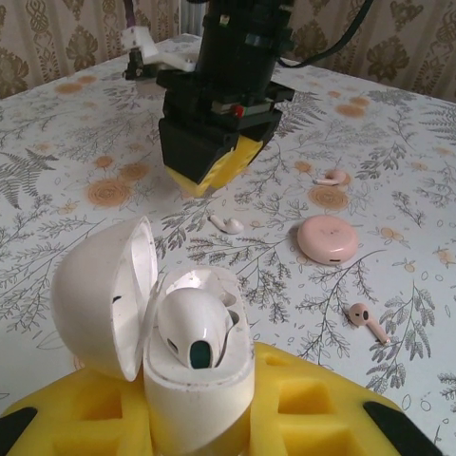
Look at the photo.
### To move the round pink disc to the centre of the picture, should it be slid left or right?
left

### Moving the round pink disc the least distance sideways to touch a side border, which border, right or left, would it touch?
right

